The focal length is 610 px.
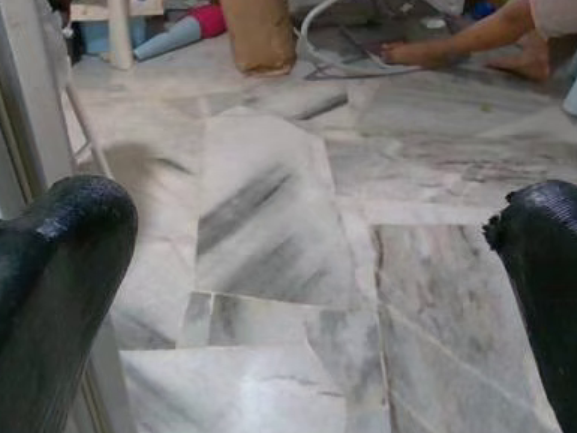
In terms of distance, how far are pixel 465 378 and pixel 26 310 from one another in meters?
1.067

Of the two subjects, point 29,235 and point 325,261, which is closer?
point 29,235

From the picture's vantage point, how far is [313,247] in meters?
1.278

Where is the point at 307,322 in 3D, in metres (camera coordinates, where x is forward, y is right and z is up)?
(1.122, 0.034, -0.191)

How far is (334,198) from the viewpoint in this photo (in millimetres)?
1406

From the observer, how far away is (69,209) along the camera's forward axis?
0.084 metres

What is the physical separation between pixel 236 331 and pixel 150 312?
0.538ft

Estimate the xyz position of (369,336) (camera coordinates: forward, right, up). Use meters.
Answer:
(1.105, 0.142, -0.211)

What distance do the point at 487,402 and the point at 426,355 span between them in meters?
0.120

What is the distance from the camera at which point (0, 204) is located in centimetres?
35.9

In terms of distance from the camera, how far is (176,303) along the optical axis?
1.145 metres

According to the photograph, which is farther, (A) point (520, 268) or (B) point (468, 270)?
(B) point (468, 270)

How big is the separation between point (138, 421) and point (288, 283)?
1.249 ft

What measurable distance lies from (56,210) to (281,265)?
1153 mm

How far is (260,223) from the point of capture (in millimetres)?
1329

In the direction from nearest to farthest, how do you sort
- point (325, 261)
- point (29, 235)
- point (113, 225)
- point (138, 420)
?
point (29, 235) → point (113, 225) → point (138, 420) → point (325, 261)

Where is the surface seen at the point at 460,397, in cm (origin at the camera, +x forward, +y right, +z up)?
(102.2, 27.7, -29.2)

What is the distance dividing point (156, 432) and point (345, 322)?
14.92 inches

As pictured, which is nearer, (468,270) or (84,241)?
(84,241)

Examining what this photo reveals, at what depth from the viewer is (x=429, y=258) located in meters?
1.272

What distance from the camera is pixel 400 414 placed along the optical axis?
3.255ft

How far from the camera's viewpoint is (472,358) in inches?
42.54

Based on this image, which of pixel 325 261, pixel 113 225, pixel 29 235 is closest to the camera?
pixel 29 235
